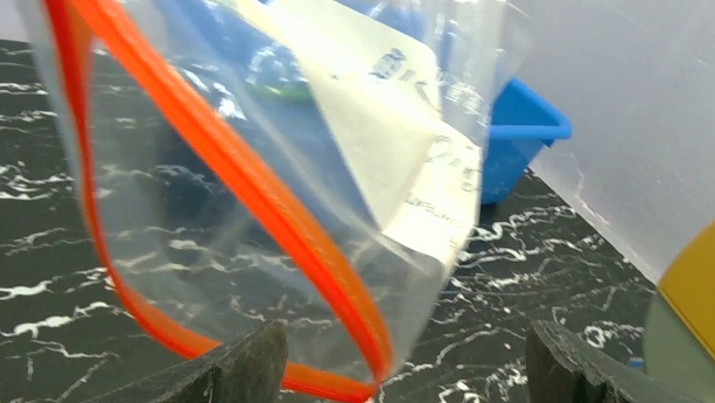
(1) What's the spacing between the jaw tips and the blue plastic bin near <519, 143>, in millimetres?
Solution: 438
